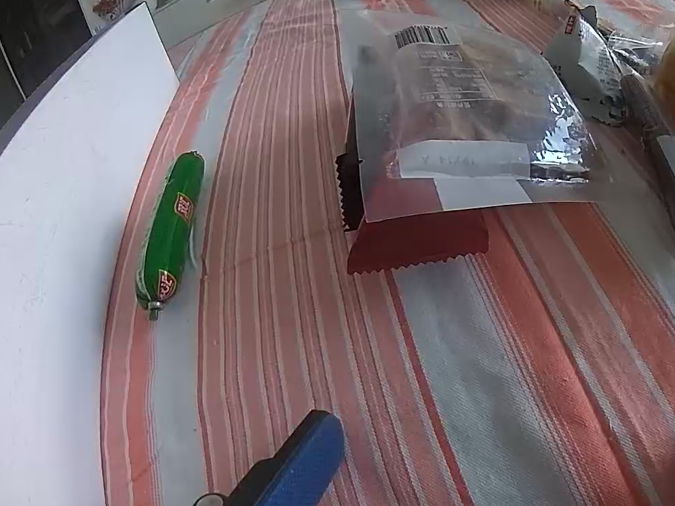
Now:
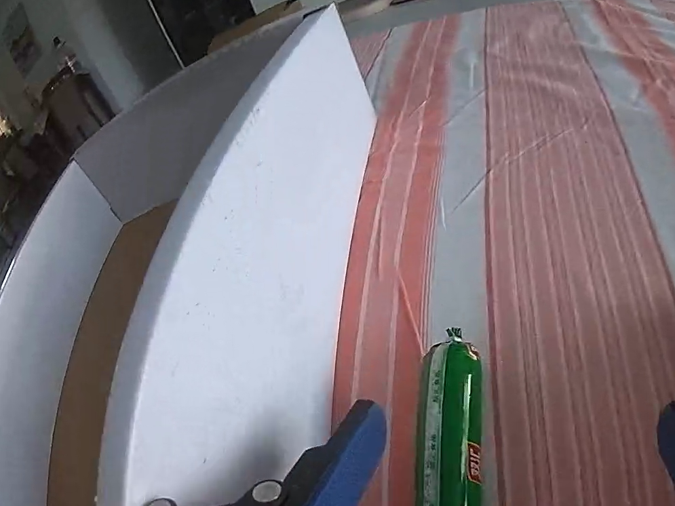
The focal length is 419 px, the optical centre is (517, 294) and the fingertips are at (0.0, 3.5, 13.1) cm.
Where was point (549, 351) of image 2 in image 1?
[251, 155]
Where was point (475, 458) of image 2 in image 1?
[183, 203]
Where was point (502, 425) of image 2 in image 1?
[213, 202]
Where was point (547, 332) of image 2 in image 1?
[252, 146]
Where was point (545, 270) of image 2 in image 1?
[260, 117]
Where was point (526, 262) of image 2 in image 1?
[250, 117]
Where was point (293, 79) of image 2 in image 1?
[104, 56]
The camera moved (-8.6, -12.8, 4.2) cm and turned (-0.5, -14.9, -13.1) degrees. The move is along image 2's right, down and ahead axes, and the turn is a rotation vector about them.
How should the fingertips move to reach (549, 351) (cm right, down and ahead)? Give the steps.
In image 1: (251, 155)
Lens distortion: too large to triangulate
Estimated depth ≈ 17.2 cm
Right of the camera = (x − centre x) × depth ÷ focal length = (549 − 517) × 17.2 ÷ 419 = 1.3 cm
Down from the camera = (y − centre y) × depth ÷ focal length = (351 − 294) × 17.2 ÷ 419 = 2.3 cm
From the fingertips = (right, down, depth) − fingertips = (1.3, 2.3, 17.2) − (0.0, 3.5, 13.1) = (1.3, -1.2, 4.1) cm
Would closing now pinch that exact spot? no
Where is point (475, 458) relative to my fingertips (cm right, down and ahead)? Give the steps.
In image 1: (183, 203)
Lens distortion: too large to triangulate
Estimated depth ≈ 13.6 cm
Right of the camera ≈ -1.5 cm
Down from the camera ≈ 5.6 cm
From the fingertips = (right, down, depth) − fingertips = (-1.5, 5.6, 13.6) − (0.0, 3.5, 13.1) = (-1.5, 2.1, 0.5) cm
Would closing now pinch that exact spot? no
